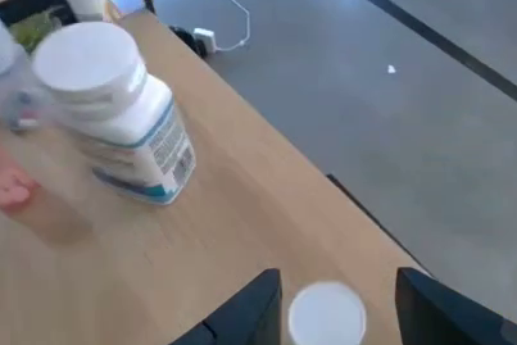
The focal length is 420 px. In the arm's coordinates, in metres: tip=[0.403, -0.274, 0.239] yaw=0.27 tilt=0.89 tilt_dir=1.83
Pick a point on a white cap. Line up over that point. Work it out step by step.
White cap: pixel (327, 311)
Where the gripper would land: (338, 320)
Error right in the image ≈ -0.003 m
Error up in the image ≈ 0.003 m
Image right, in the arm's axes = (cos(yaw), sin(yaw)) = (cos(0.27), sin(0.27)) = (0.964, 0.267)
Image up, in the arm's axes = (-sin(yaw), cos(yaw)) = (-0.267, 0.964)
Move = error right × image right + error up × image up = -0.003 × (0.964, 0.267) + 0.003 × (-0.267, 0.964) = (-0.004, 0.002) m
Goal = tip + move = (0.403, -0.274) + (-0.004, 0.002) = (0.399, -0.272) m
Length of the move = √((-0.004)² + 0.002²) = 0.004 m
Already lined up (within 0.02 m)? 0.004 < 0.02, so yes
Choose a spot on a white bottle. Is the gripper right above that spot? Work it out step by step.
White bottle: pixel (116, 110)
Where the gripper would land: (338, 320)
Error right in the image ≈ -0.087 m
Error up in the image ≈ 0.079 m
Image right, in the arm's axes = (cos(yaw), sin(yaw)) = (cos(0.27), sin(0.27)) = (0.964, 0.267)
Image up, in the arm's axes = (-sin(yaw), cos(yaw)) = (-0.267, 0.964)
Move = error right × image right + error up × image up = -0.087 × (0.964, 0.267) + 0.079 × (-0.267, 0.964) = (-0.105, 0.053) m
Goal = tip + move = (0.403, -0.274) + (-0.105, 0.053) = (0.298, -0.221) m
Length of the move = √((-0.105)² + 0.053²) = 0.118 m
Lined up (within 0.02 m)? 0.118 ≥ 0.02, so no
